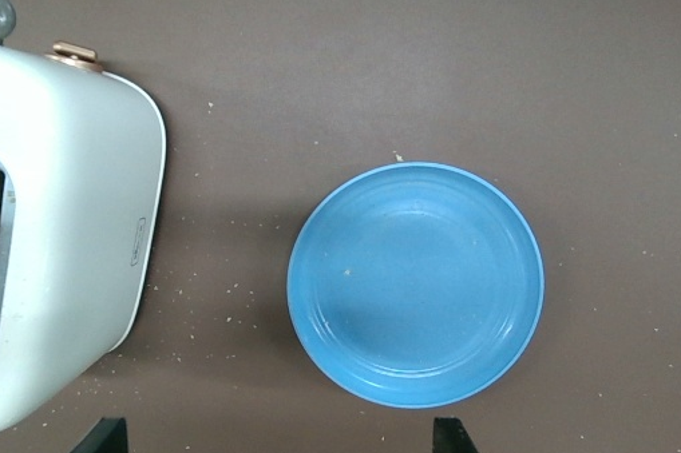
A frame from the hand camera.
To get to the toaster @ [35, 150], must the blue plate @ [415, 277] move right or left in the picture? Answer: left
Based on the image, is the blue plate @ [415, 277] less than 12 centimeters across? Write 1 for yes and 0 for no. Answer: 0
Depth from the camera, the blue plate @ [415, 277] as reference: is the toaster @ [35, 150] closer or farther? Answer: closer
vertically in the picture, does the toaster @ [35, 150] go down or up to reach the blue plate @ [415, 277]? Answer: down
